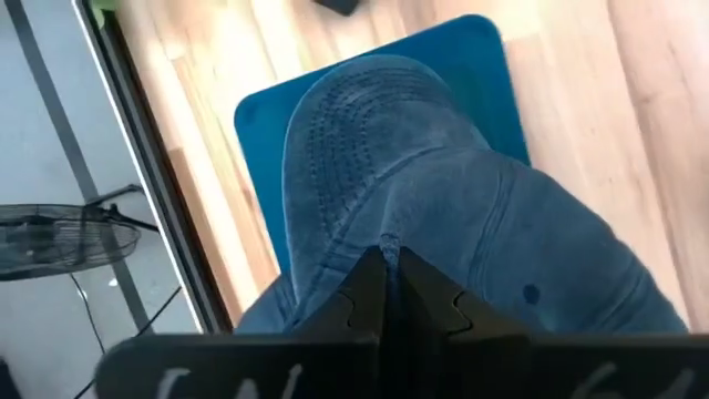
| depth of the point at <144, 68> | 0.33 m |
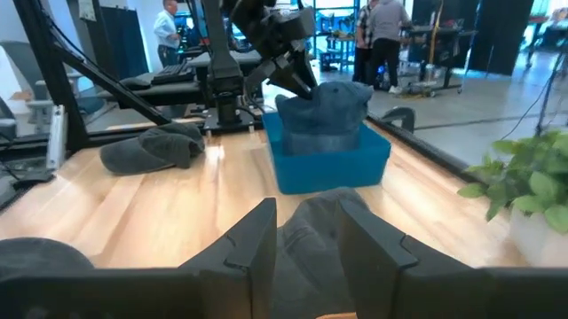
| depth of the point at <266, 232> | 0.08 m |
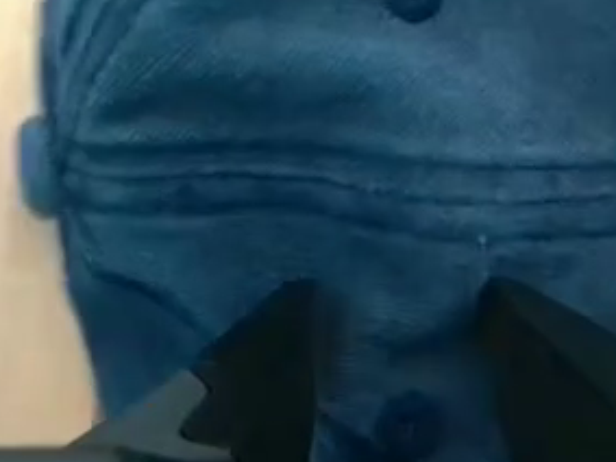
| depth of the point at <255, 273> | 0.11 m |
